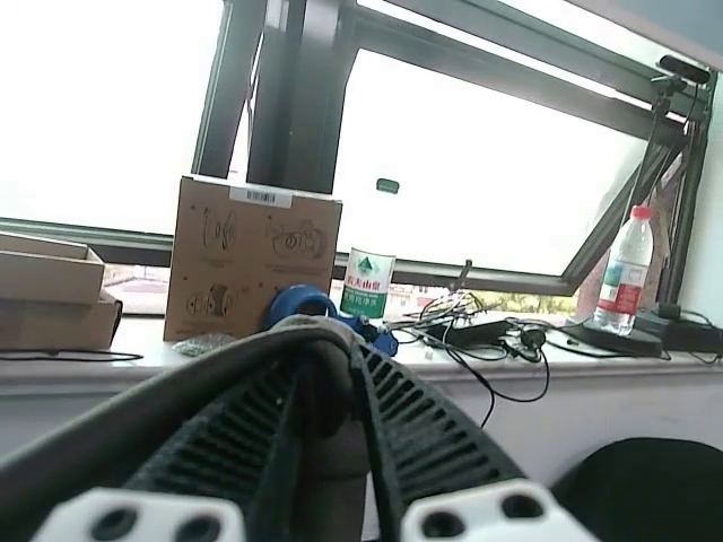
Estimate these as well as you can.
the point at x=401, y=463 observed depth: 89 mm.
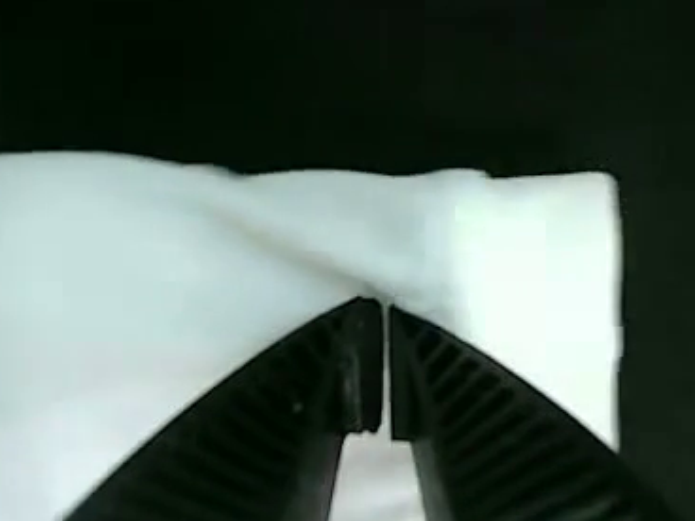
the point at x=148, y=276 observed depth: 136 mm.
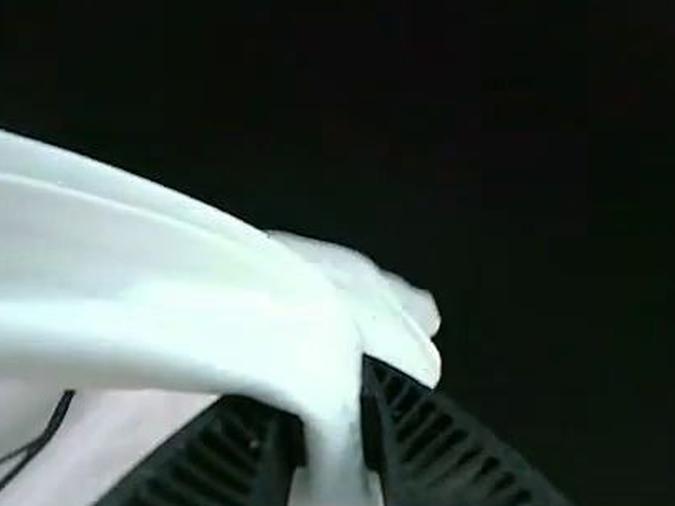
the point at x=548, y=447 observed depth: 271 mm.
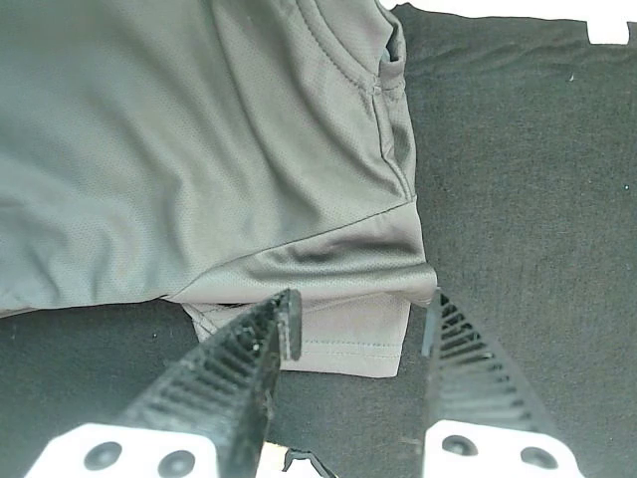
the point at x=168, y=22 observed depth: 199 mm.
